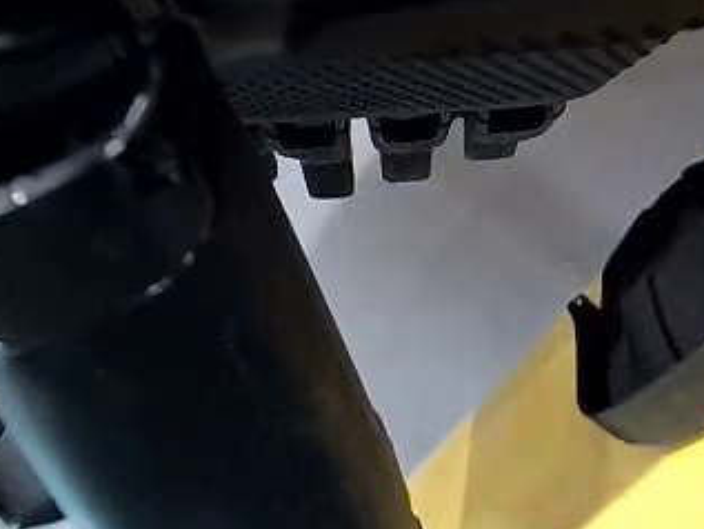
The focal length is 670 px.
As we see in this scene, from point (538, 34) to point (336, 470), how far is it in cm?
4.8

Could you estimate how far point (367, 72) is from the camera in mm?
71

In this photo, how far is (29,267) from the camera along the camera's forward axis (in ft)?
0.19

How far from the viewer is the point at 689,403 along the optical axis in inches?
13.06

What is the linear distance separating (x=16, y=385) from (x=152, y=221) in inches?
0.88

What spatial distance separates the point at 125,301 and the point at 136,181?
0.01 metres

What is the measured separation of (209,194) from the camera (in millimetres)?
61

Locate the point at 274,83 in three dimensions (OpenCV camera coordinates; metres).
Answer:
(-0.008, -0.018, 0.072)

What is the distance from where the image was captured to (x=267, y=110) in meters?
0.08

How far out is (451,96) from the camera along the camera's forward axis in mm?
77

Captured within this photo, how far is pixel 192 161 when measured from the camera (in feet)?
0.20

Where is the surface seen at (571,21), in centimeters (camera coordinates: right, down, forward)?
(2.0, -2.2, 6.5)

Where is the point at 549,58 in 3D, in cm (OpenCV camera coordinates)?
(1.9, -2.0, 7.0)

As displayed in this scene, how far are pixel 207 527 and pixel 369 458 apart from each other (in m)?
0.02

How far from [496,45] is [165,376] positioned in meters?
0.04

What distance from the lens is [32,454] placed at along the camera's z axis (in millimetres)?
68

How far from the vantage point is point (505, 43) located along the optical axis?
2.64 inches

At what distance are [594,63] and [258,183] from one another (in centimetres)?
3.6
